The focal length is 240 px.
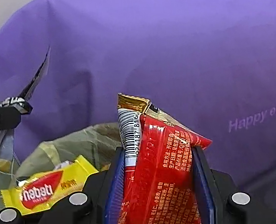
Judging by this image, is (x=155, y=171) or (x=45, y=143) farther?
(x=45, y=143)

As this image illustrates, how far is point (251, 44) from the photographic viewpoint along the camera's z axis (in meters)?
0.380

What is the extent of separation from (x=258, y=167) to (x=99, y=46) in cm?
41.7

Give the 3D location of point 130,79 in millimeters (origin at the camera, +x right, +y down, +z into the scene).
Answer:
(-11, -45, 334)

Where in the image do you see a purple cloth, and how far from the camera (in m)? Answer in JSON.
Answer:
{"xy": [196, 67], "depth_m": 0.356}

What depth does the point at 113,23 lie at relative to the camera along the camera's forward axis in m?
0.326

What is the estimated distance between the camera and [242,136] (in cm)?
42.7

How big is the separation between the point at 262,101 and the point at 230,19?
0.562ft

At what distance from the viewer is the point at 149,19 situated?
0.335 meters

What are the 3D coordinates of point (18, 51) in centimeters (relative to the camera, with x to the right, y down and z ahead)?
(-19.3, -9.2, 33.6)

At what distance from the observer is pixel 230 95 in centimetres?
38.9

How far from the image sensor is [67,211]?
0.234 ft

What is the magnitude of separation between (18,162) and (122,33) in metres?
0.264

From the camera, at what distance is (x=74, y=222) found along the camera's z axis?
2.66 inches

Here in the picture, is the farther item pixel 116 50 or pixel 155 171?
pixel 116 50

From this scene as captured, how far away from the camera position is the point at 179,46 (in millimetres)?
345

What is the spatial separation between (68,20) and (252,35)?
12.47 inches
